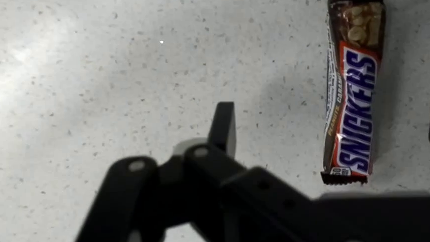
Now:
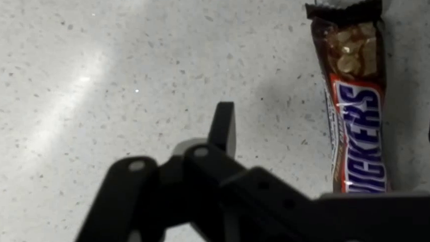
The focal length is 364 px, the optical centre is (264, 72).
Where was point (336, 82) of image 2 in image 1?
[344, 48]
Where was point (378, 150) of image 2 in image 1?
[370, 109]
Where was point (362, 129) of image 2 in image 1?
[361, 90]
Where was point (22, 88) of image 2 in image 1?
[49, 27]
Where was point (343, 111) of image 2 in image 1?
[346, 73]
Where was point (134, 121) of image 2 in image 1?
[153, 70]
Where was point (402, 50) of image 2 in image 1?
[395, 32]
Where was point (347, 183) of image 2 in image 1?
[340, 137]
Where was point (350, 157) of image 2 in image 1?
[346, 114]
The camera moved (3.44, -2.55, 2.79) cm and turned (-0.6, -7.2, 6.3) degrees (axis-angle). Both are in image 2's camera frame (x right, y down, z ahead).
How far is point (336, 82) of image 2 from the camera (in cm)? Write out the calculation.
Match in image 1: (344, 48)
Lens distortion: small
Without the rotation = (344, 48) rotated by (0.6, 7.2, -6.3) degrees = (390, 32)
Shift in x = 390 - 336 = 54 px
Pixels from centre = 390 - 264 = 126 px
Depth = (focal length · move right - pixels from centre · move ahead) / shift = (364 · 3.44 - 126 · 2.79) / 54 = (1252.16 - 351.54) / 54 = 900.62 / 54 = 16.7 cm
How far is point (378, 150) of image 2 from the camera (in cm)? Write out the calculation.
Match in image 1: (370, 109)
Lens distortion: small
Without the rotation = (370, 109) rotated by (0.6, 7.2, -6.3) degrees = (425, 92)
Shift in y = 92 - 150 = -58 px
Pixels from centre = 92 - 72 = 20 px
Depth = (focal length · move down - pixels from centre · move ahead) / shift = (364 · (-2.55) - 20 · 2.79) / (-58) = (-928.2 - 55.8) / (-58) = -984 / (-58) = 17.0 cm
